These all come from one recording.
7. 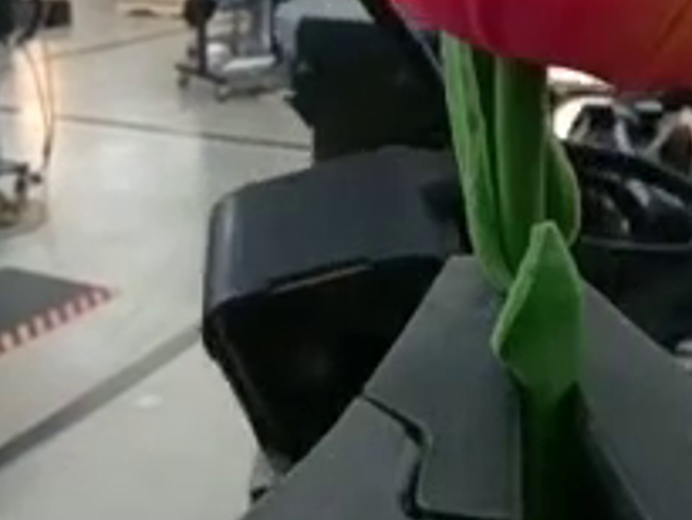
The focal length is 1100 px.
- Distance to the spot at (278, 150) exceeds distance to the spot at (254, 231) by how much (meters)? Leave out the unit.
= 5.22
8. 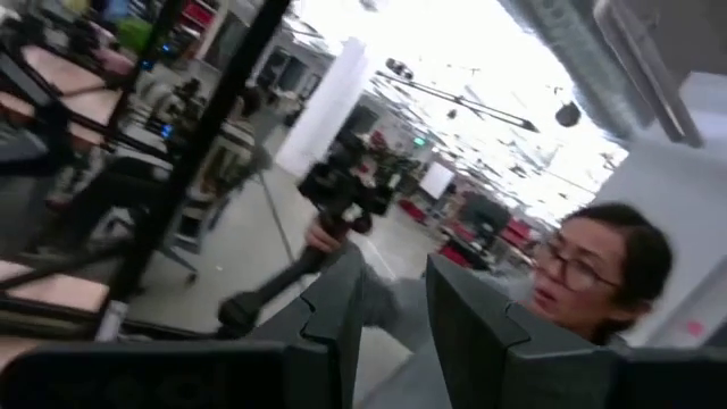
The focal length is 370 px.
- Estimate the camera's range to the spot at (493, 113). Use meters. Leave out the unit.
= 4.47
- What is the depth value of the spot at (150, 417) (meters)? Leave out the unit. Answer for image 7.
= 3.01
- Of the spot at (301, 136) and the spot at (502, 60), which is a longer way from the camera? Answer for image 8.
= spot at (301, 136)
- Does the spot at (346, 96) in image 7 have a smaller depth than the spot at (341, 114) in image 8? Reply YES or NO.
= YES
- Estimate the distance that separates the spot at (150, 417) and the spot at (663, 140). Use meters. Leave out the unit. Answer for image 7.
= 2.66
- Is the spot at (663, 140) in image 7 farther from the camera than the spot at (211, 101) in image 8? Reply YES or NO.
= NO
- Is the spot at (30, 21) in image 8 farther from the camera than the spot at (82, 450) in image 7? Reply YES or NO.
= NO
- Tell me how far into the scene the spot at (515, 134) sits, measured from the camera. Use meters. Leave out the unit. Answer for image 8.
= 4.39
